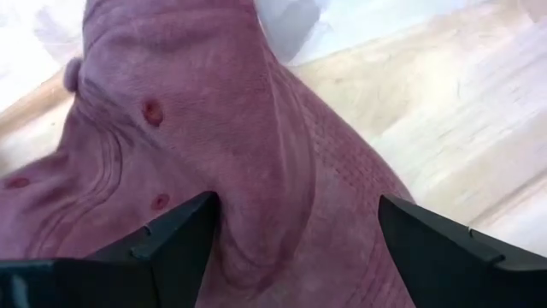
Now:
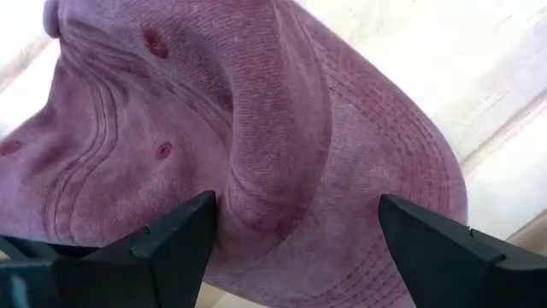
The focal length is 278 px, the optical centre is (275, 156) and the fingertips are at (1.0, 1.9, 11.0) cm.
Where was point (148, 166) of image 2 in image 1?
[142, 214]
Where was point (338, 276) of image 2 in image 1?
out of view
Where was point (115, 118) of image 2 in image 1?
[121, 165]
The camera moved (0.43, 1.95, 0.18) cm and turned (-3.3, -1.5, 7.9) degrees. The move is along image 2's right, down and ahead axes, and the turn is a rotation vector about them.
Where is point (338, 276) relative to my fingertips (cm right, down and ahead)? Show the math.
In image 1: out of view, so can't triangulate
Estimated depth ≈ 12.1 cm
Right of the camera = (x - centre x) * depth / focal length = (338 - 275) * 12.1 / 278 = 2.7 cm
Down from the camera = (y - centre y) * depth / focal length = (276 - 156) * 12.1 / 278 = 5.2 cm
From the fingertips = (right, down, depth) - fingertips = (2.7, 5.2, 12.1) - (1.0, 1.9, 11.0) = (1.7, 3.3, 1.1) cm
If I closed now, would that point be between the fingertips? no
